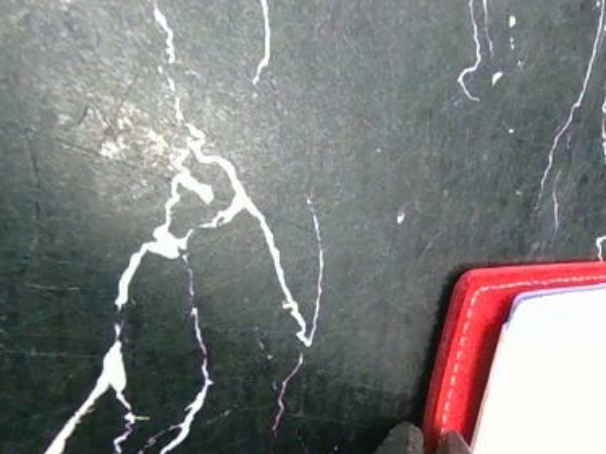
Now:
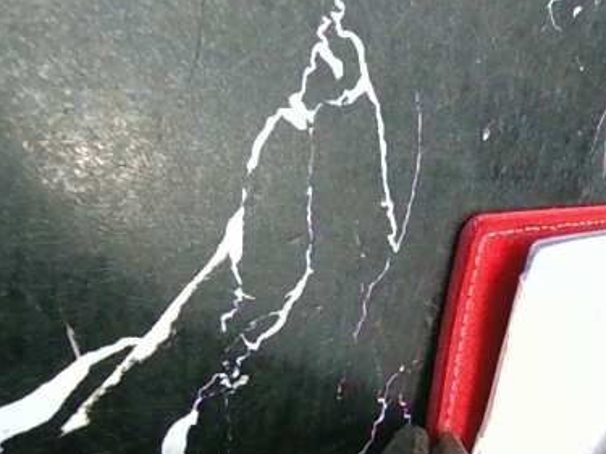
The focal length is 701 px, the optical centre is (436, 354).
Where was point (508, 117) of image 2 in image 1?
[425, 195]
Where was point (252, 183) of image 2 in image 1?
[125, 317]
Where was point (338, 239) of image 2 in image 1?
[237, 348]
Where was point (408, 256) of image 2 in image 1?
[324, 347]
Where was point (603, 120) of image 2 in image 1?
[547, 174]
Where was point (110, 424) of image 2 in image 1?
out of view
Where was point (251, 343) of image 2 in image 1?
out of view
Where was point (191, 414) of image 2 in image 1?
out of view
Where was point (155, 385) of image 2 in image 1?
out of view
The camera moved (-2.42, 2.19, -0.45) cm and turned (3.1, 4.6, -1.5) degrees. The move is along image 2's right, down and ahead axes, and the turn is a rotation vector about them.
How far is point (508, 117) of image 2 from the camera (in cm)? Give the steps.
In image 1: (425, 195)
Lens distortion: small
With the camera's turn undone = (425, 195) rotated by (-3.1, -4.6, 1.5) degrees = (373, 233)
Disparity in x = 373 - 508 = -135 px
Pixels from centre = 373 - 436 = -63 px
Depth = (focal length × move right - pixels from centre × move ahead) / disparity = (701 × (-2.42) - (-63) × (-0.45)) / (-135) = (-1696.42 - 28.35) / (-135) = -1724.77 / (-135) = 12.8 cm
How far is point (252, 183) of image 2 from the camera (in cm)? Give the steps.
In image 1: (125, 317)
Lens distortion: small
With the camera's turn undone = (125, 317) rotated by (-3.1, -4.6, 1.5) degrees = (56, 345)
Disparity in x = 56 - 252 = -196 px
Pixels from centre = 56 - 436 = -380 px
Depth = (focal length × move right - pixels from centre × move ahead) / disparity = (701 × (-2.42) - (-380) × (-0.45)) / (-196) = (-1696.42 - 171) / (-196) = -1867.42 / (-196) = 9.5 cm
